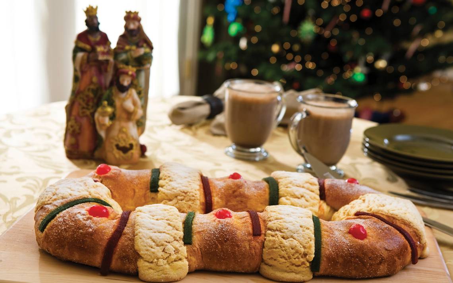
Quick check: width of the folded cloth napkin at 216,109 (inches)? 3.6 inches or so.
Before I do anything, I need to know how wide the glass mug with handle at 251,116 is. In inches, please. It measures about 3.6 inches.
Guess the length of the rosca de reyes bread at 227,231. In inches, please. 17.1 inches or so.
